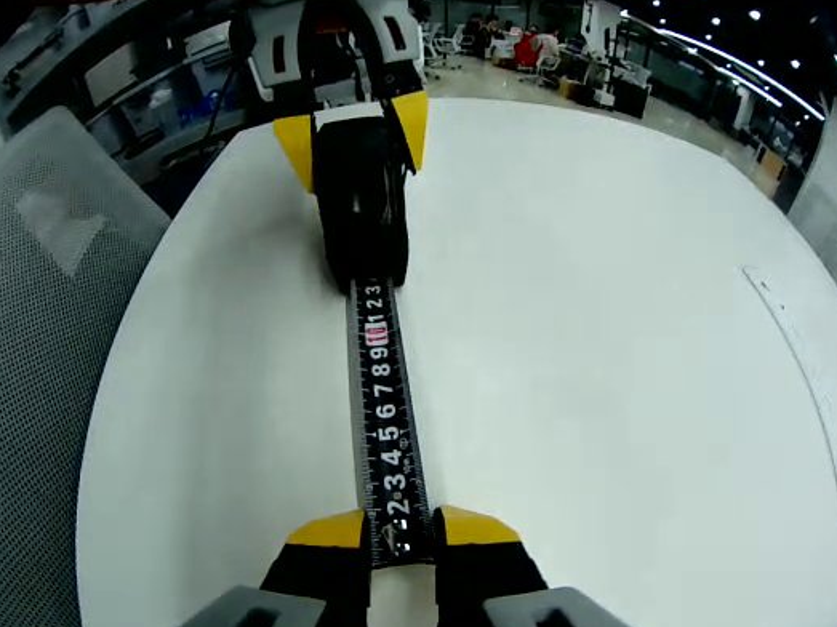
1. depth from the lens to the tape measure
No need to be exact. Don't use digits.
twelve centimetres
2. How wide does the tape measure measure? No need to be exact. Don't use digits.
two centimetres
